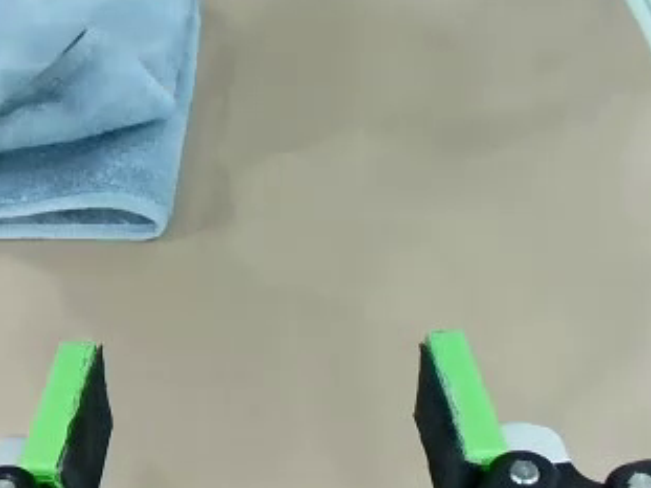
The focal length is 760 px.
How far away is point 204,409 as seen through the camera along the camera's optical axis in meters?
0.315

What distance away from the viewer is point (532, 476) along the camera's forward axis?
0.346 feet

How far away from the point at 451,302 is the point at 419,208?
0.051 meters

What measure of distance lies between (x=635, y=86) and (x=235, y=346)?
275mm

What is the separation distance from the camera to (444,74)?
0.409 m

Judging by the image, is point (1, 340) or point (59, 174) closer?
point (1, 340)

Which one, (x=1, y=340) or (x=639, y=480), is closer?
(x=639, y=480)

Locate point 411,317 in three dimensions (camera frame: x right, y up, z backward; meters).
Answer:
(0.039, -0.033, -0.342)

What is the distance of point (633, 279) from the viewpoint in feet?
1.179

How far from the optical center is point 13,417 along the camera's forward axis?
304 mm

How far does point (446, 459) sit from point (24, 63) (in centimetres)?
34.7

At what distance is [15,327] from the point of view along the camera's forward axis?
323 millimetres

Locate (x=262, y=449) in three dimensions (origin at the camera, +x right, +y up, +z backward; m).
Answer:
(-0.025, -0.086, -0.309)

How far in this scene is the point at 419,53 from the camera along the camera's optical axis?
41.4 cm

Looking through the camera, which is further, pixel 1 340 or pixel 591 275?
pixel 591 275

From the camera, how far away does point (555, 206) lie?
375mm

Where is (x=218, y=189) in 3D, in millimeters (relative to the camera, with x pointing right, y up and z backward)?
(-51, 26, -365)

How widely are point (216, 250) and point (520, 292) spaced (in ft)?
0.471

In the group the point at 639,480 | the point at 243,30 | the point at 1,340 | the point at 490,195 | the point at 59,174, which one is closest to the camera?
the point at 639,480

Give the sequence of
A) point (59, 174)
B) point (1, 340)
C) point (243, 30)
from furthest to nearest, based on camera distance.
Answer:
point (243, 30) > point (59, 174) > point (1, 340)

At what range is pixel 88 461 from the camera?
125 millimetres

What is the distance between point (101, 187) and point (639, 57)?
0.321 metres

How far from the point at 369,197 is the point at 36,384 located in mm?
178
